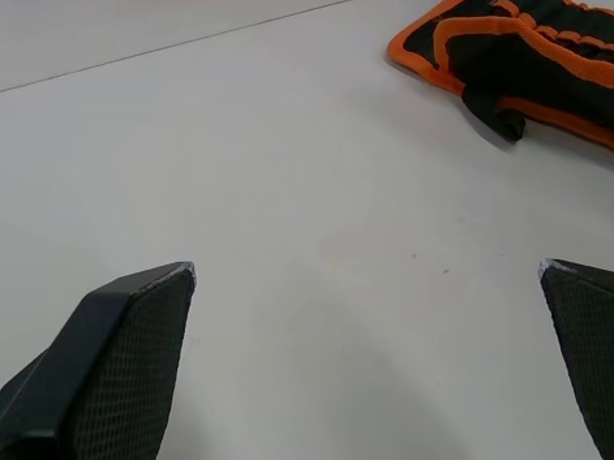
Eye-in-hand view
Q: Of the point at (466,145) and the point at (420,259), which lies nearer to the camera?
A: When the point at (466,145) and the point at (420,259) are compared by distance to the camera, the closer is the point at (420,259).
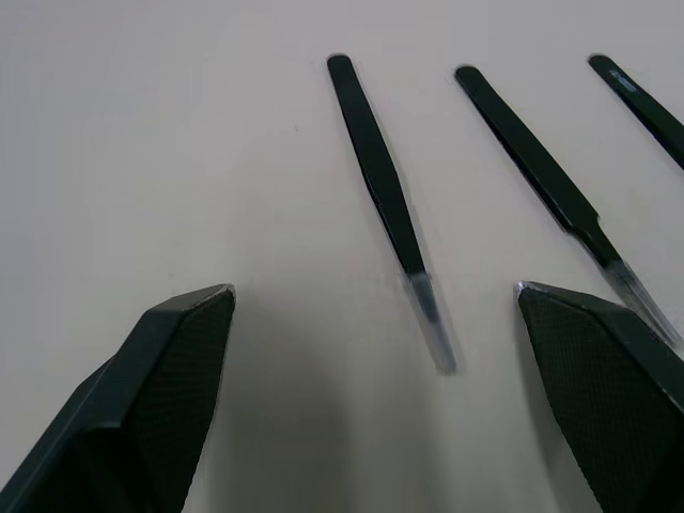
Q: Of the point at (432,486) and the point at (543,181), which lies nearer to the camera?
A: When the point at (432,486) and the point at (543,181) are compared by distance to the camera, the closer is the point at (432,486).
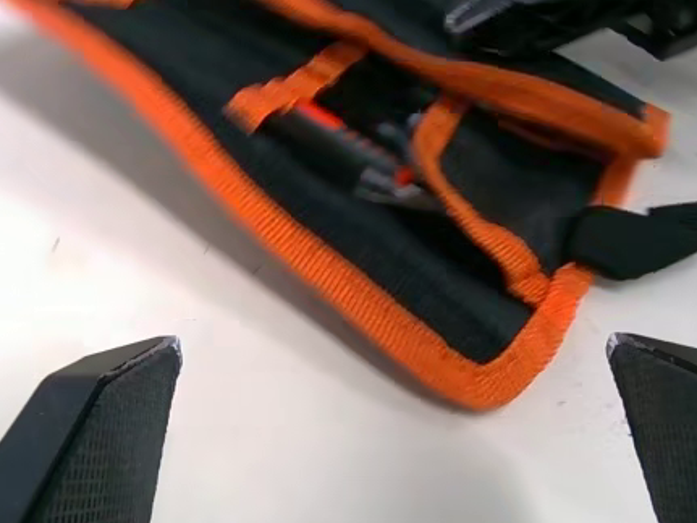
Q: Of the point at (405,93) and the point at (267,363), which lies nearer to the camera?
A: When the point at (405,93) and the point at (267,363) are compared by distance to the camera, the closer is the point at (267,363).
